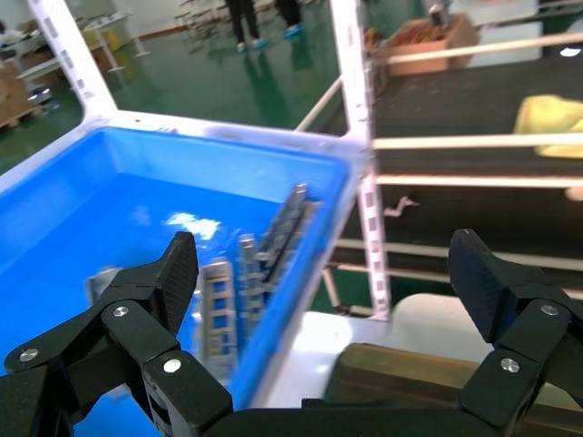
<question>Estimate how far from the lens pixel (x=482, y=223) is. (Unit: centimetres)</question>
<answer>132.9</answer>
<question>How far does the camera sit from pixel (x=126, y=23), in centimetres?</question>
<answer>562.3</answer>
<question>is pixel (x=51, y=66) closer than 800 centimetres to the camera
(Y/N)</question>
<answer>Y.</answer>
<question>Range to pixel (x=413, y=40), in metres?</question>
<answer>1.532</answer>
